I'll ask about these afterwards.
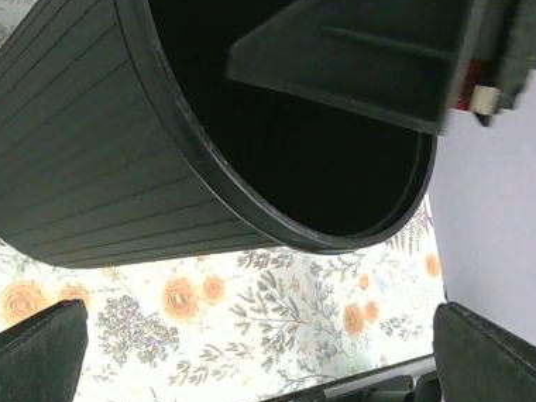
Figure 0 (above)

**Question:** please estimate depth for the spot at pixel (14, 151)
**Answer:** The depth is 367 millimeters.

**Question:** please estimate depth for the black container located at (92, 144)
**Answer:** Close to 304 millimeters.

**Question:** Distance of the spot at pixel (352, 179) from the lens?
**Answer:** The depth is 400 millimeters.

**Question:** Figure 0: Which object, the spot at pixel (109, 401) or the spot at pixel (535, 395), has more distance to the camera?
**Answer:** The farther one is the spot at pixel (109, 401).

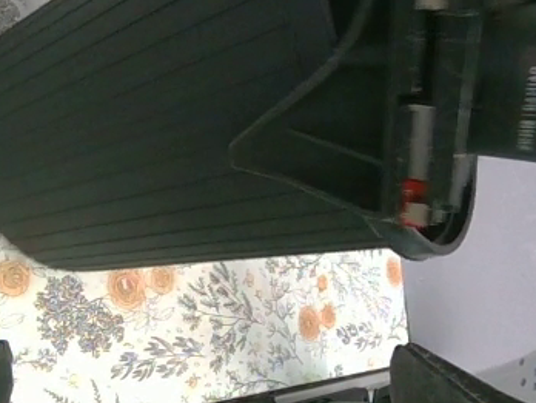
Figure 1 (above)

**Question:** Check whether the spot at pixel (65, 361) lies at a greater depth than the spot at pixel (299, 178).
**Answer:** yes

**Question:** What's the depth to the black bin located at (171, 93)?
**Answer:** About 312 millimeters.

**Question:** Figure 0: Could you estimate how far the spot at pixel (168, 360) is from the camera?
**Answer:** I'd say 531 millimeters.

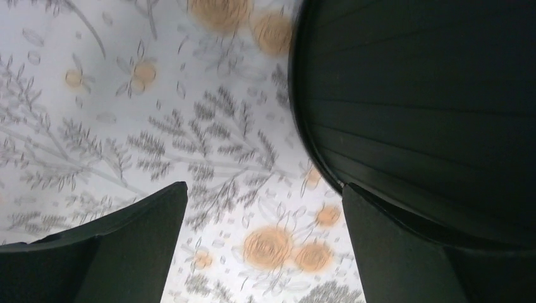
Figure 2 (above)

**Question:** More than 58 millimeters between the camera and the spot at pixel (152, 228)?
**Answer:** yes

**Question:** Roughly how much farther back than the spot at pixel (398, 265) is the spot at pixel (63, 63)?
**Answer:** The spot at pixel (63, 63) sits 75 millimeters further back.

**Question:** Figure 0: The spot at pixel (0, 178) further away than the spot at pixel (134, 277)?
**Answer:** no

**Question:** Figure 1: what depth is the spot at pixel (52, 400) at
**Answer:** 462 millimeters or so.

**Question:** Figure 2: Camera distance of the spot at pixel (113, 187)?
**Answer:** Maybe 185 millimeters.

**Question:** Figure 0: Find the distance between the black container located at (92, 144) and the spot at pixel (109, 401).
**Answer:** 263 millimeters

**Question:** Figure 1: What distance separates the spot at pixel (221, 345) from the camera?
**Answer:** I'd estimate 616 millimeters.

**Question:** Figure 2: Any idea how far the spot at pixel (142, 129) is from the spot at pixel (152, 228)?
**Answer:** My estimate is 93 millimeters.

